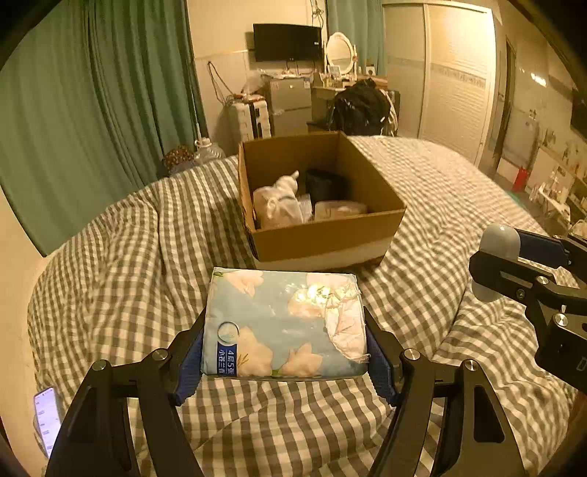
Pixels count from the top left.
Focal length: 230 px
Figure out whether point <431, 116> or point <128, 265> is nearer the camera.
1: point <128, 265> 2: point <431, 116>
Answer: 1
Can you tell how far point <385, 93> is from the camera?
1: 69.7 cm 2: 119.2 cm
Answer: 2
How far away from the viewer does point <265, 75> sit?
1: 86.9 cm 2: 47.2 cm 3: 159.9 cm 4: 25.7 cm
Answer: 3
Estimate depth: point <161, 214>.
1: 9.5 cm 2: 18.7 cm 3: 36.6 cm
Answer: 3
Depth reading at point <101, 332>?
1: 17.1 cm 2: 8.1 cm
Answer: 1
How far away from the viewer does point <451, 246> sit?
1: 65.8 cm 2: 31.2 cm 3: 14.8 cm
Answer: 2
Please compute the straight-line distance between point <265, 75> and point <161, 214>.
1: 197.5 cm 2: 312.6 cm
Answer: 1
